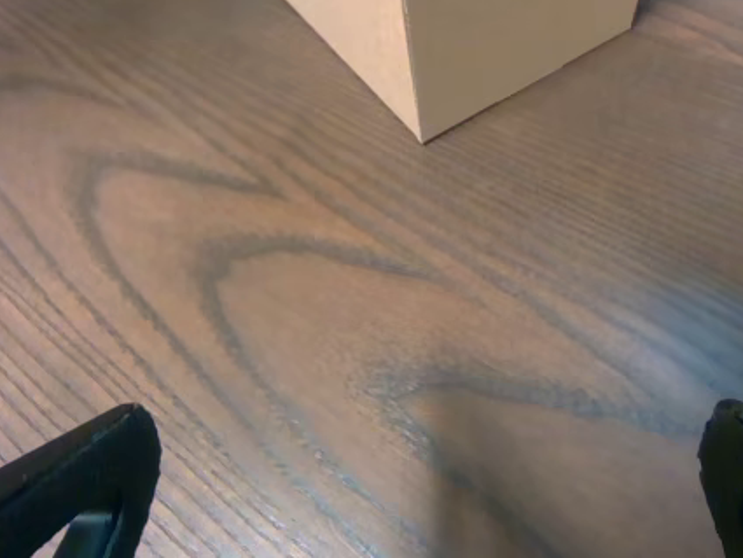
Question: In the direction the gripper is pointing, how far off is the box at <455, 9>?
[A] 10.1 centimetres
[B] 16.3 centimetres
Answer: [B] 16.3 centimetres

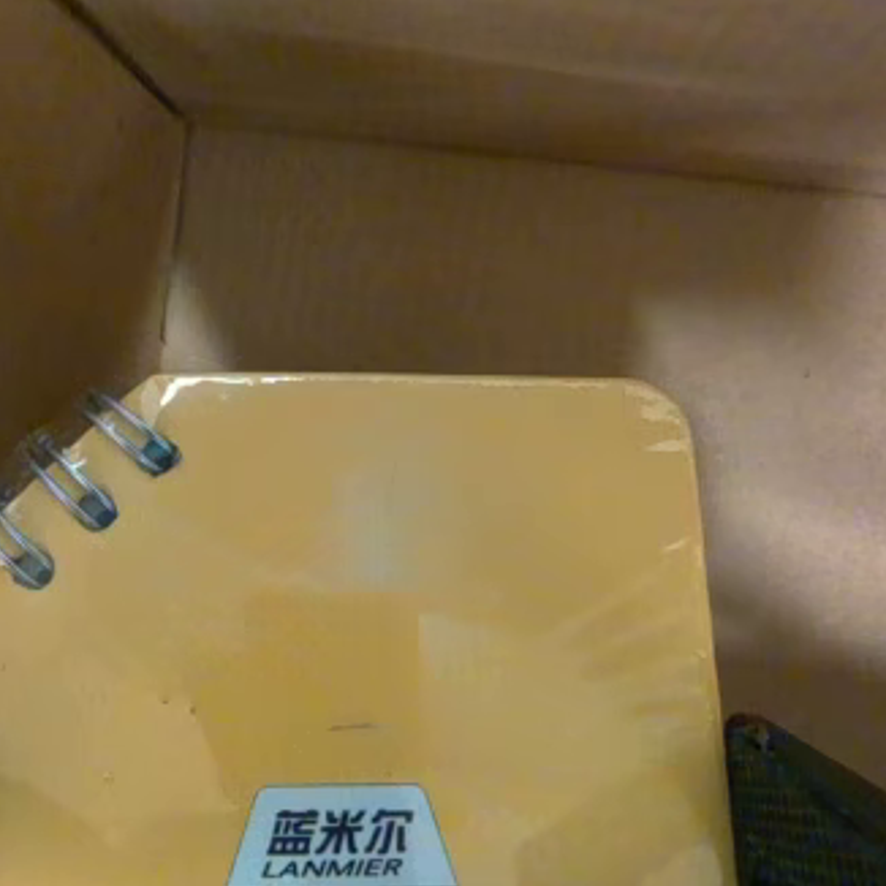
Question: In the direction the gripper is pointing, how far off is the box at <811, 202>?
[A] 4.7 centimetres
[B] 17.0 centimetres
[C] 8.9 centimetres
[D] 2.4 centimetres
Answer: [C] 8.9 centimetres

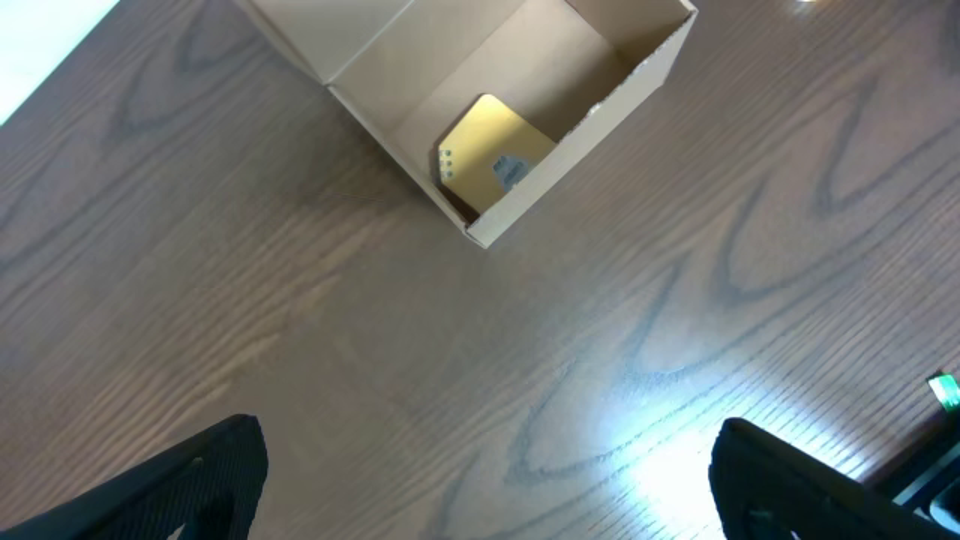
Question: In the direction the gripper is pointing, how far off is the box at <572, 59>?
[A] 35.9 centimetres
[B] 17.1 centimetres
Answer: [A] 35.9 centimetres

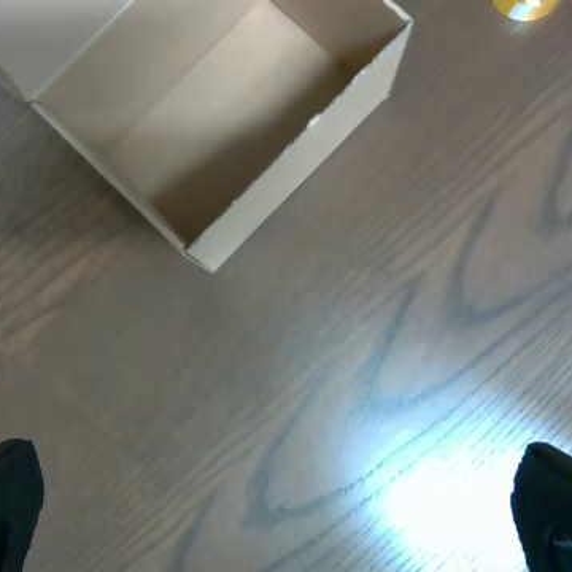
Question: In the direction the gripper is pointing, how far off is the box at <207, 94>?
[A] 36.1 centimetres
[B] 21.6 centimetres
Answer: [A] 36.1 centimetres

